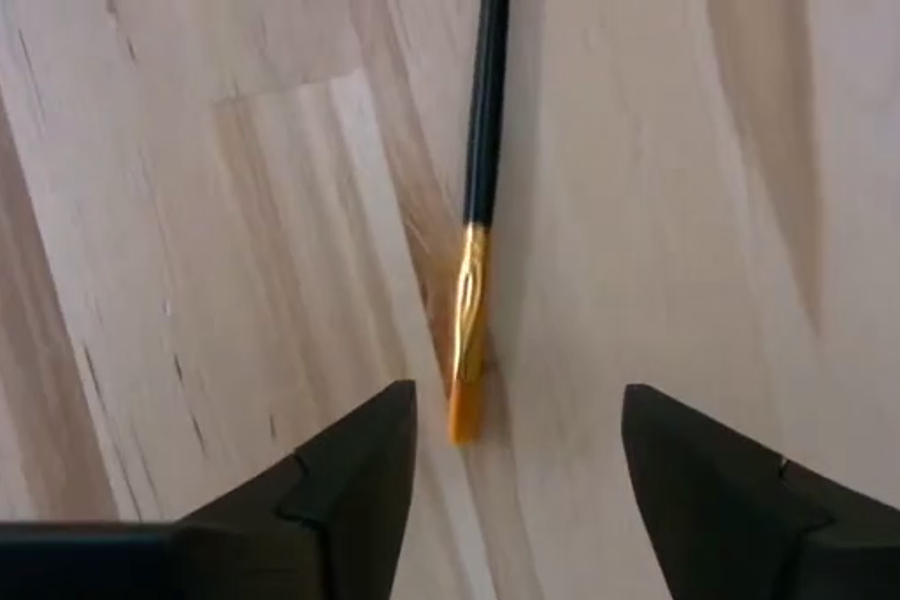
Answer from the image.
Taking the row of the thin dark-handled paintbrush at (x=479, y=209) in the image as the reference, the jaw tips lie below it.
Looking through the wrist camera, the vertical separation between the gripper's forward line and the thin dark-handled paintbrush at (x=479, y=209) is 0.032 m up.
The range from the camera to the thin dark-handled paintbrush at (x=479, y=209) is 0.145 m.
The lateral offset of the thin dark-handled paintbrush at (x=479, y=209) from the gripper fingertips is 0.008 m left.
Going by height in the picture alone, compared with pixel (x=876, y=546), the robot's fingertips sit higher.
